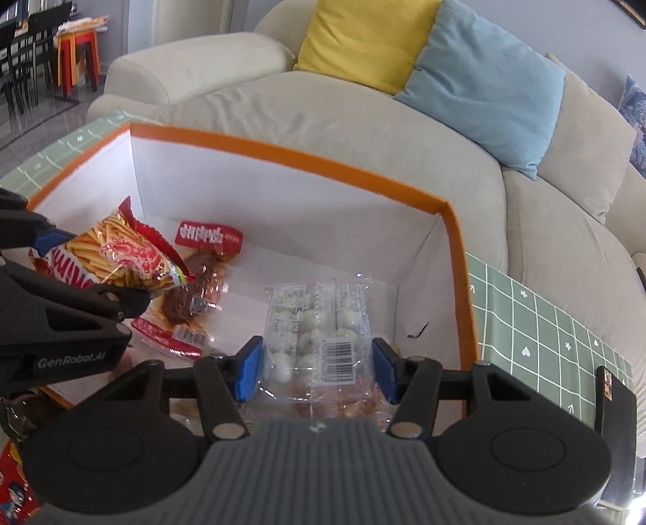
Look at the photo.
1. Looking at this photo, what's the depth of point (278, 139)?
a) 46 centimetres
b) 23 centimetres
a) 46 centimetres
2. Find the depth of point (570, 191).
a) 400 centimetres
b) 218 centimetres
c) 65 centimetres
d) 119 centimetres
c) 65 centimetres
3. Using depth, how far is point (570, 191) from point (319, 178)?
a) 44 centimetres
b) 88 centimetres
b) 88 centimetres
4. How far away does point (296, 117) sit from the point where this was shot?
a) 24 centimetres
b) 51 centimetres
b) 51 centimetres
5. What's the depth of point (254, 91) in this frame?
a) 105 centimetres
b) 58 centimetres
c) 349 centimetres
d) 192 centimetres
b) 58 centimetres
